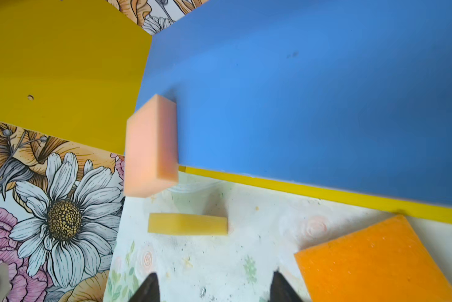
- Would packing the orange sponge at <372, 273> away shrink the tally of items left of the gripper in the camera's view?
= no
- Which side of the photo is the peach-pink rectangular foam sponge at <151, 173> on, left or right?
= left
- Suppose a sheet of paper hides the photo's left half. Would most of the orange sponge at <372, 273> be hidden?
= no
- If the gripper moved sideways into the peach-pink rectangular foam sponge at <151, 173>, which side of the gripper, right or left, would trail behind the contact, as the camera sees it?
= right
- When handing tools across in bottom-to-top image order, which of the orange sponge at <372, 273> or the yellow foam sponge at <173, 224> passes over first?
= the orange sponge
